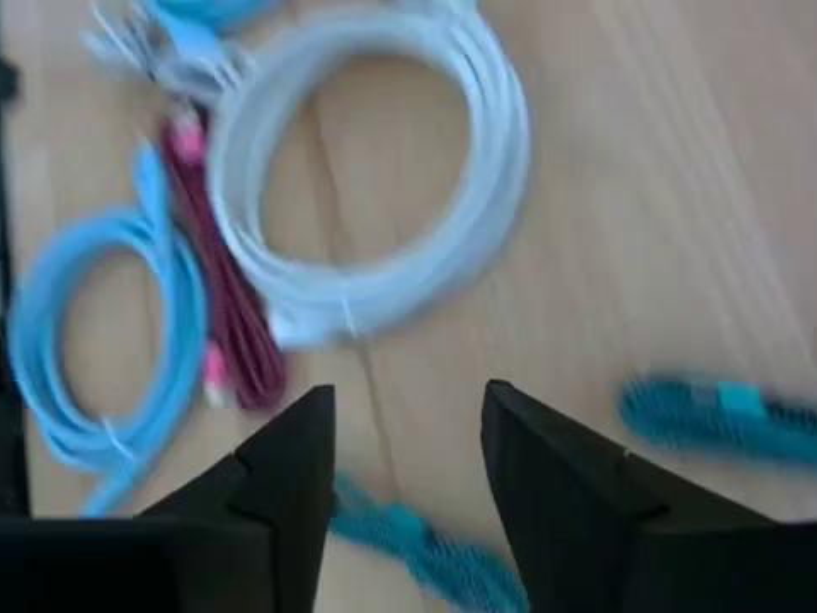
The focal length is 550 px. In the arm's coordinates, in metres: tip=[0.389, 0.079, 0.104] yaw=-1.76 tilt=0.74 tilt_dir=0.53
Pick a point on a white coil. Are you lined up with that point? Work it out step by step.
White coil: at (368, 188)
Going straight down, the gripper lands at: (529, 404)
Gap right in the image ~ -0.060 m
Gap up in the image ~ 0.089 m
Image right, in the arm's axes = (cos(yaw), sin(yaw)) = (cos(-1.76), sin(-1.76)) = (-0.188, -0.982)
Image up, in the arm's axes = (-sin(yaw), cos(yaw)) = (0.982, -0.188)
Move = gap right * image right + gap up * image up = -0.060 * (-0.188, -0.982) + 0.089 * (0.982, -0.188) = (0.099, 0.042) m
Goal = tip + move = (0.389, 0.079) + (0.099, 0.042) = (0.488, 0.121) m
Length of the move = sqrt(0.099**2 + 0.042**2) = 0.108 m
Lined up (within 0.02 m)? 0.108 >= 0.02, so no
